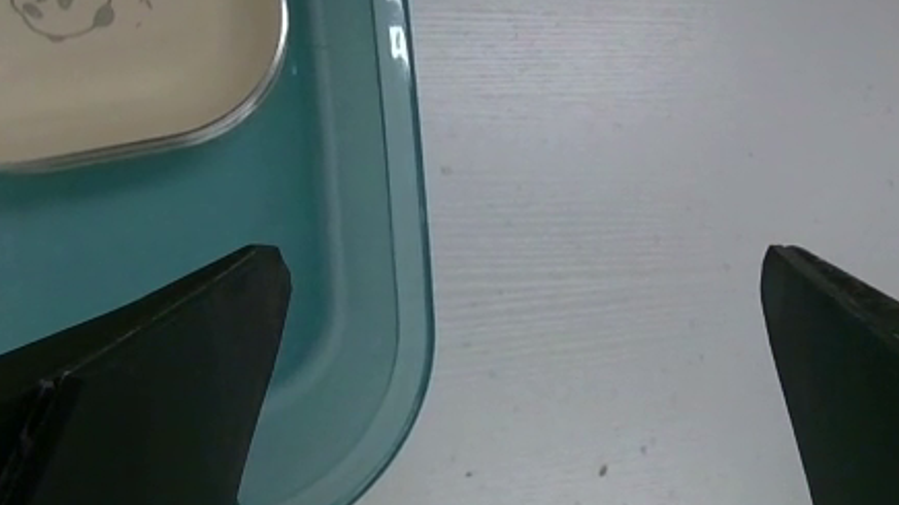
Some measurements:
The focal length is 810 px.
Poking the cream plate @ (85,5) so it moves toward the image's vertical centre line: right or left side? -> left
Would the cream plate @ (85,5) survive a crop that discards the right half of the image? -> yes
